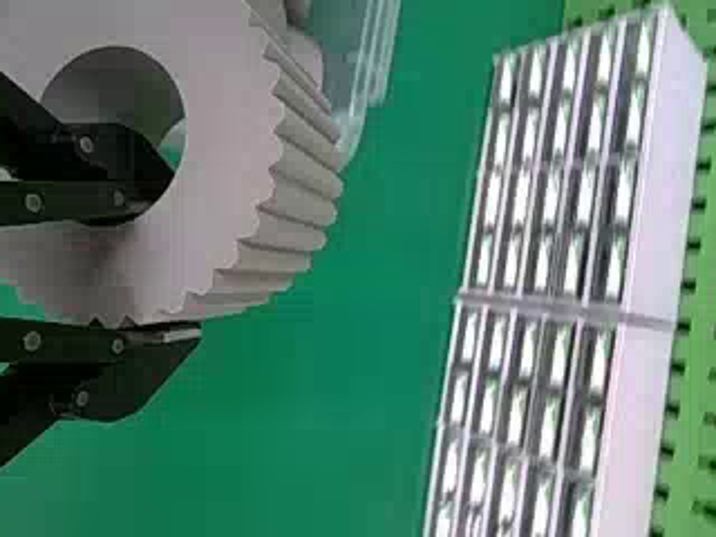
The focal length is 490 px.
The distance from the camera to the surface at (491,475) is 0.54 m.
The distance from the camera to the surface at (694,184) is 0.56 m.
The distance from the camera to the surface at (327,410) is 0.52 m.
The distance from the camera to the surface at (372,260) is 0.55 m.
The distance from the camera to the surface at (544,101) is 0.57 m.
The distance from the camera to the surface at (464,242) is 0.64 m.
